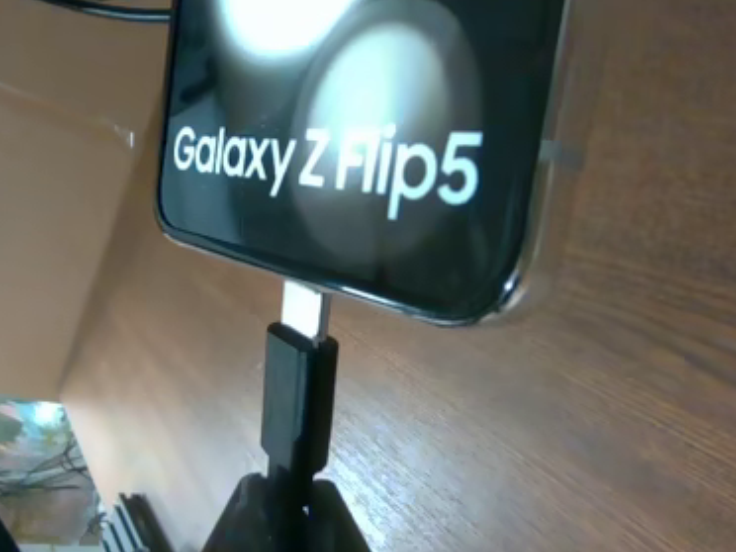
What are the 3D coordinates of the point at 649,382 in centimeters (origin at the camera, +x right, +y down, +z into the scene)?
(11.7, 4.5, 28.4)

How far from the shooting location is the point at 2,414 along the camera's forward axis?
2.34 m

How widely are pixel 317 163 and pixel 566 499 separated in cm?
26.5

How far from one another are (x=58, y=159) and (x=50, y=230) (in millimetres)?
97

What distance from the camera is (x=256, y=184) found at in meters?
0.08

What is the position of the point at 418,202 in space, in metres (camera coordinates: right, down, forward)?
(0.005, -0.007, 0.066)

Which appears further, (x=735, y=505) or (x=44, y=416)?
(x=44, y=416)

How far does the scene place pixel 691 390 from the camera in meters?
0.27

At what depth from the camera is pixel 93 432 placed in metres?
0.75

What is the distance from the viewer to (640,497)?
10.82 inches

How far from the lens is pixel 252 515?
0.252ft

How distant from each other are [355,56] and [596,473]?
10.39 inches

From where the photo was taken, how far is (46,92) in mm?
761

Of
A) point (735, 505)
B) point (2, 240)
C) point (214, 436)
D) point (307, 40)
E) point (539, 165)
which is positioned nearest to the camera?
point (539, 165)

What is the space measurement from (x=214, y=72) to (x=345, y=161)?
31 mm

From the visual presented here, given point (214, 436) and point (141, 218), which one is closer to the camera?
point (214, 436)

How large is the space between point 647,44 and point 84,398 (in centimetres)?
74.5

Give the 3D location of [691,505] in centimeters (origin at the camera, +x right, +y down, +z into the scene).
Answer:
(12.3, 8.8, 26.0)

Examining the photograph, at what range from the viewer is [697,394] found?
0.27m

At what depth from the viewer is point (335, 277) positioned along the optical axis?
7.4 cm

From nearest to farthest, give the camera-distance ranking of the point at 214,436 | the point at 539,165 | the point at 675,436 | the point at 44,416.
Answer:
1. the point at 539,165
2. the point at 675,436
3. the point at 214,436
4. the point at 44,416

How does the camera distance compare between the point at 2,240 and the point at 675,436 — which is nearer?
the point at 675,436

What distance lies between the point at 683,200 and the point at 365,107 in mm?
260
